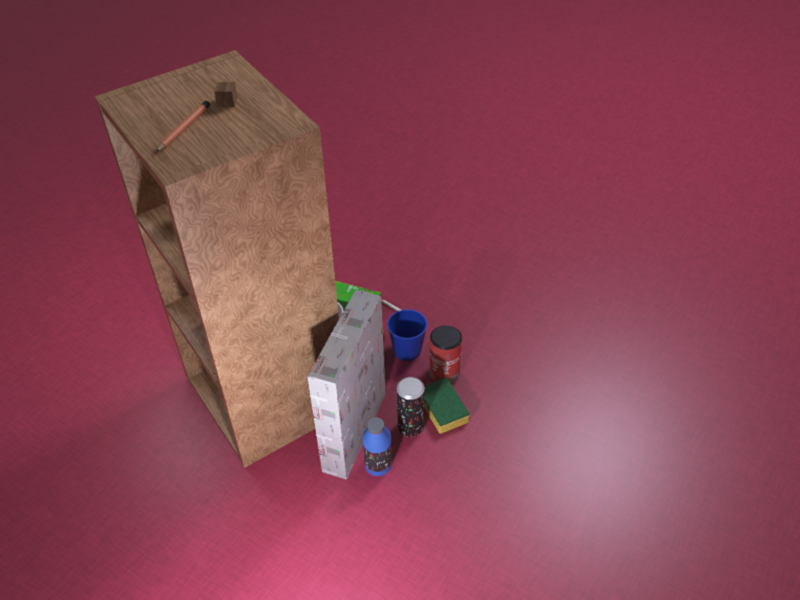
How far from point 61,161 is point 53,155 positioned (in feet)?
0.141

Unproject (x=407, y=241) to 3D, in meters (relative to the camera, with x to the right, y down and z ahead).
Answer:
(0.019, -0.147, 2.022)

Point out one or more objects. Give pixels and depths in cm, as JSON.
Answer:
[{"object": "cube", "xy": [225, 94], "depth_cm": 118.9}, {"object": "cup", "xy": [407, 328], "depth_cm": 176.8}]

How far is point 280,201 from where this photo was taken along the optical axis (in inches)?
47.54

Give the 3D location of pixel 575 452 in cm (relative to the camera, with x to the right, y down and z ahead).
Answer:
(34.6, 30.1, 158.5)

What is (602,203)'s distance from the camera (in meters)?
2.116

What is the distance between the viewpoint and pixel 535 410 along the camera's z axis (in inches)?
65.23

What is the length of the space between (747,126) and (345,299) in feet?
4.434

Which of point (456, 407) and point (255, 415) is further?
point (456, 407)

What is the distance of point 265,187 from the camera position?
1.174m

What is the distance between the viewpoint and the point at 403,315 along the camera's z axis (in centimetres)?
174.5

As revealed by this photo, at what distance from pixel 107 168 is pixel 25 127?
362 millimetres

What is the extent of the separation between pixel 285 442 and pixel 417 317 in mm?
388

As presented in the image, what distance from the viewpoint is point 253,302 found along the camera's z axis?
4.283 feet

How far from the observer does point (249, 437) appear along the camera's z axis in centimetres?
152.1

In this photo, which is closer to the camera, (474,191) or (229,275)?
(229,275)

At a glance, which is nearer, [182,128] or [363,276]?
[182,128]

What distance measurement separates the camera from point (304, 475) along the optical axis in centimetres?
155.7
